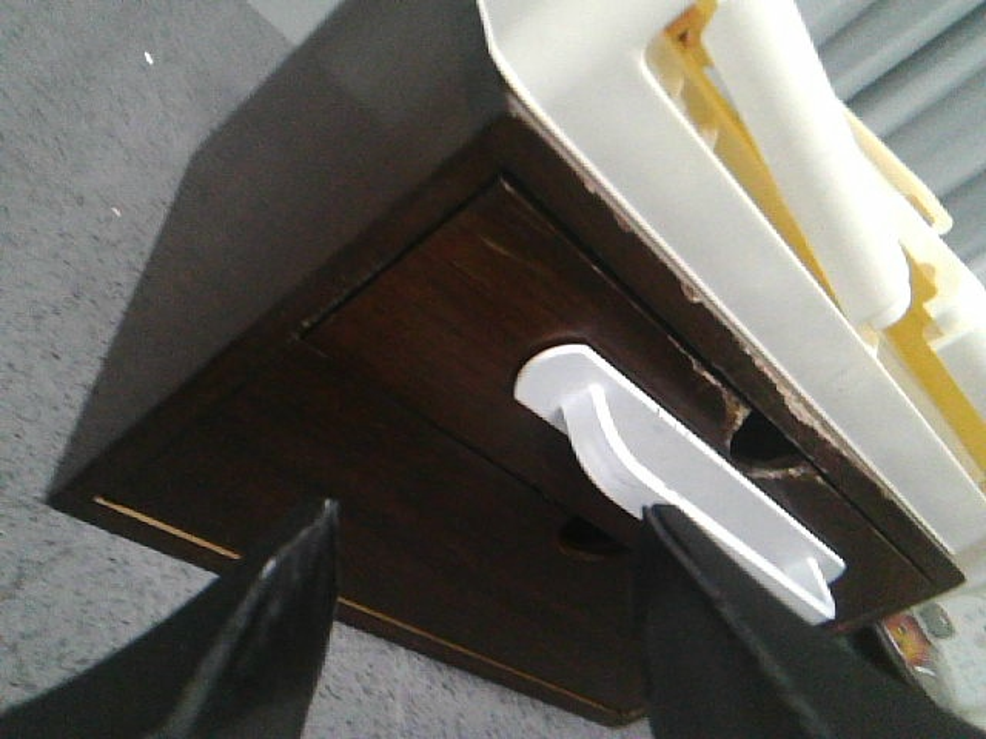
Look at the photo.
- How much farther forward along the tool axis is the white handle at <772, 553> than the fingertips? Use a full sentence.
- Ignoring sideways offset, the white handle at <772, 553> is ahead of the fingertips along the gripper's axis by 16.2 cm.
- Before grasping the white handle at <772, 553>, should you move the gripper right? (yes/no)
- Yes.
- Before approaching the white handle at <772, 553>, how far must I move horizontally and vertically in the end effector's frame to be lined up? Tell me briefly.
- Move 11.6 cm to the right and 11.9 cm down.
